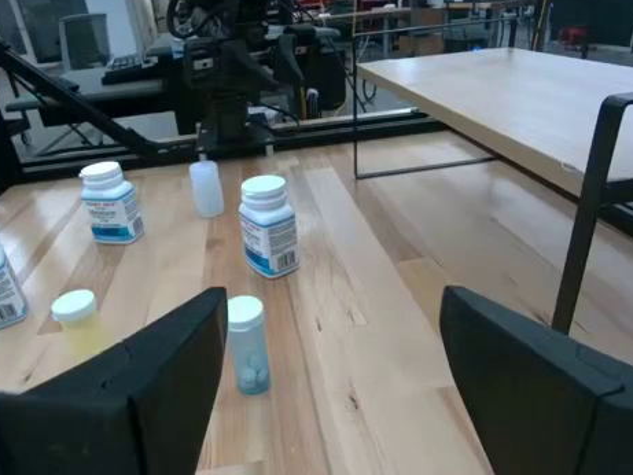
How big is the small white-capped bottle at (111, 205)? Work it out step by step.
Actual size: about 9.1 cm
Opposite edges: (101, 162), (120, 243)
Size in pixels = sqrt((120 - 101)^2 + (243 - 162)^2) = 83 px
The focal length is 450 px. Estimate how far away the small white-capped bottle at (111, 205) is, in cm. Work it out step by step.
Depth = focal length * actual size / size in pixels = 450 * 9.1 / 83 = 49.3 cm
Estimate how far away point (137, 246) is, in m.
0.486
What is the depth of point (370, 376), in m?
0.298
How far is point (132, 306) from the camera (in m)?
0.388
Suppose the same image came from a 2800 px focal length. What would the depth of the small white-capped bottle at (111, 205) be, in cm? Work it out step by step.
Depth = focal length * actual size / size in pixels = 2800 * 9.1 / 83 = 307.0 cm
